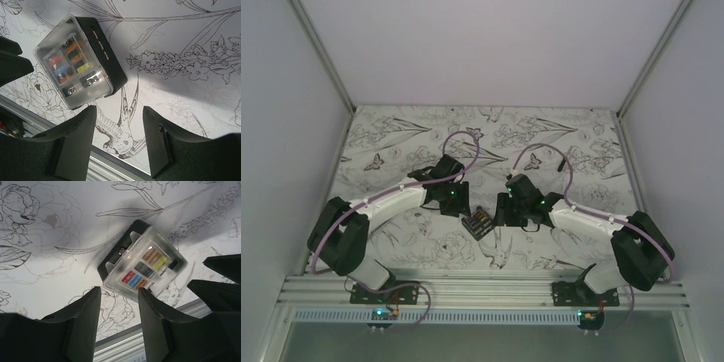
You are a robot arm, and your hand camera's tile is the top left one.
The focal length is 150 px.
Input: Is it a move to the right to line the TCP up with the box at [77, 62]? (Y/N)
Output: N
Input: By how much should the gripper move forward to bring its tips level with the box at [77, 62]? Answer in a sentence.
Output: The approach-axis offset between the TCP and the box at [77, 62] is 1.8 in.
